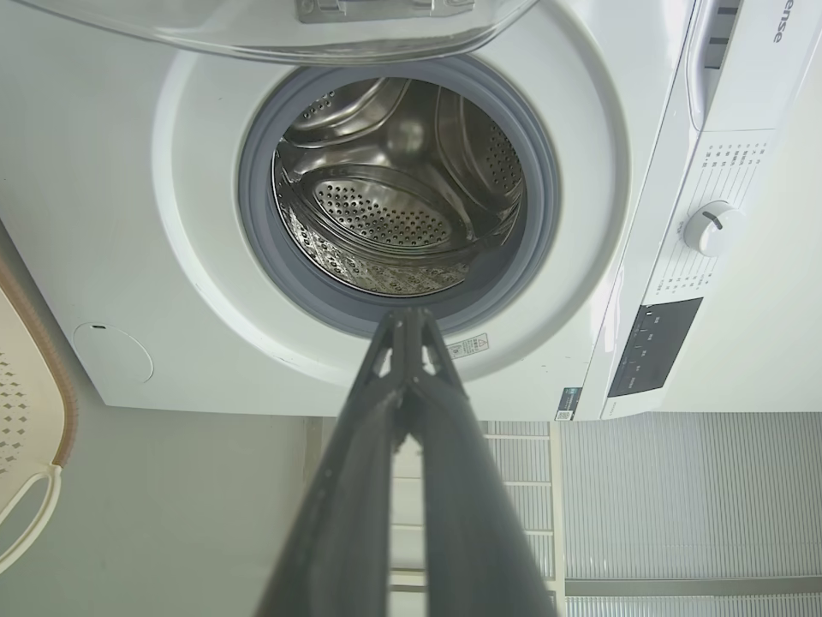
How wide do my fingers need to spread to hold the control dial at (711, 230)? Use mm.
Close to 59 millimetres.
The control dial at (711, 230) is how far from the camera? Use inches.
About 17.2 inches.
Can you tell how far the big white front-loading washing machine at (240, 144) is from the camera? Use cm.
Roughly 42.5 centimetres from the viewpoint.
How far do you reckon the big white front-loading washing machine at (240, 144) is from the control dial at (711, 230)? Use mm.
498 millimetres or so.
